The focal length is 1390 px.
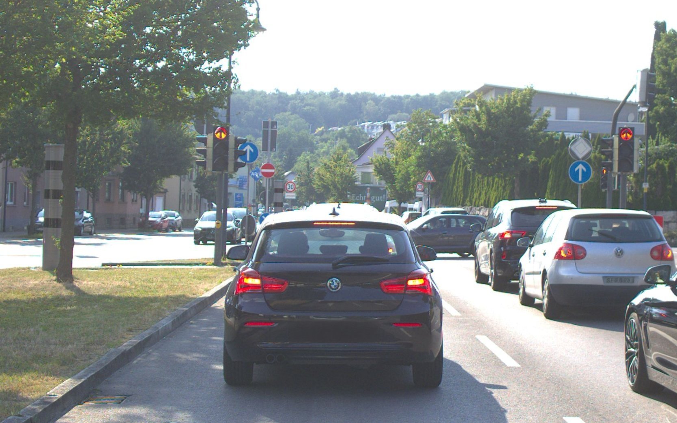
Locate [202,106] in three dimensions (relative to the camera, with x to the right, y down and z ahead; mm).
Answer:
(-2256, -1728, 23053)

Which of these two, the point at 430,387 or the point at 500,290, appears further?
the point at 500,290

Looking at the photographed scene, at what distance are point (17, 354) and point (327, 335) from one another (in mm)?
3243

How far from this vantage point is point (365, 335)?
10539 millimetres

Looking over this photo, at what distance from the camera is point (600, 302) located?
700 inches

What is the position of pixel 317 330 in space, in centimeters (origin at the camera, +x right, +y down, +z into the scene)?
(-16, 90, 1054)

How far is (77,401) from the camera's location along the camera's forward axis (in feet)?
32.7

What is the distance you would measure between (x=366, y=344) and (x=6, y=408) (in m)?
2.72

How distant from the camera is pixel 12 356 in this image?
39.8 ft

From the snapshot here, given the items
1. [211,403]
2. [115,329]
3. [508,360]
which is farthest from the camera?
[115,329]

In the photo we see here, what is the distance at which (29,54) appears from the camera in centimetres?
1284

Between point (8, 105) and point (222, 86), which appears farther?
point (222, 86)

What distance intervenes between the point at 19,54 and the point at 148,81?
9633 millimetres

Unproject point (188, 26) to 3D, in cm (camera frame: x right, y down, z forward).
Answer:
(-266, -326, 2473)

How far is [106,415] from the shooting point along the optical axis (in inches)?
385

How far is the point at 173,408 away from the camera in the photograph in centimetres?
1027

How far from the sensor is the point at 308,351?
10.6 meters

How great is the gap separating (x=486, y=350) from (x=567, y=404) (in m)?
3.82

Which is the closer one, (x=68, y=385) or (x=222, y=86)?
(x=68, y=385)

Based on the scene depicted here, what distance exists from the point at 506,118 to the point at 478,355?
54051 millimetres

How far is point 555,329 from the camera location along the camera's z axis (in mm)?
17044

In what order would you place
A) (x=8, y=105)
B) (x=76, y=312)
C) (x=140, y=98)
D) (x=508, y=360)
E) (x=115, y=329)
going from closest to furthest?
(x=8, y=105), (x=508, y=360), (x=115, y=329), (x=76, y=312), (x=140, y=98)

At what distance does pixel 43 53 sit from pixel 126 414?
3.74 meters
